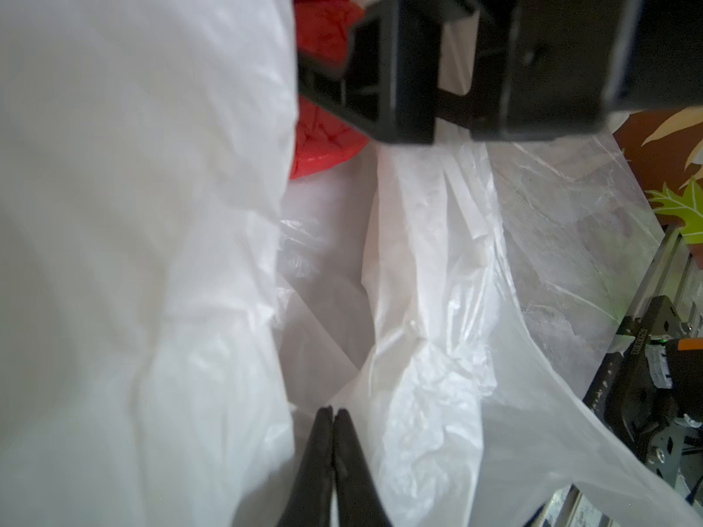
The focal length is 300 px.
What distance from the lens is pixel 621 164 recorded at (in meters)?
0.427

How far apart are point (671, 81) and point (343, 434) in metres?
0.104

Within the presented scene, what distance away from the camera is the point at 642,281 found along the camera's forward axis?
0.348 metres

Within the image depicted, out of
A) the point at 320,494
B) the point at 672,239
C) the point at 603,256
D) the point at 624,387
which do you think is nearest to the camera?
the point at 320,494

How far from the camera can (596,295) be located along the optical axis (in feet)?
0.930

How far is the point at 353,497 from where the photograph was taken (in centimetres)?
6.2

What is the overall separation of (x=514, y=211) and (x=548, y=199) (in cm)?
6.5

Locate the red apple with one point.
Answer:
[318,115]

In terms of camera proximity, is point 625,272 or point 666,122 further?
point 666,122

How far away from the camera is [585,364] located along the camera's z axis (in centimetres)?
24.3

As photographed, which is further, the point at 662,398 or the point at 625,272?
the point at 625,272

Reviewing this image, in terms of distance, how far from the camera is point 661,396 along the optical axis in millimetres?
261

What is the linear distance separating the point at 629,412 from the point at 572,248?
12.6 centimetres

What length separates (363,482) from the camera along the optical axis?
0.066 metres

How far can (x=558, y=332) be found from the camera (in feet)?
0.773

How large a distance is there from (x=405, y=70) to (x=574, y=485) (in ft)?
0.796

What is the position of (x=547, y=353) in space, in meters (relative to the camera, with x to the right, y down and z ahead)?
(0.138, 0.059, 0.220)

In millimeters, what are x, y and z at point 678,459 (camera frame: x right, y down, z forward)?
(253, 143, 250)
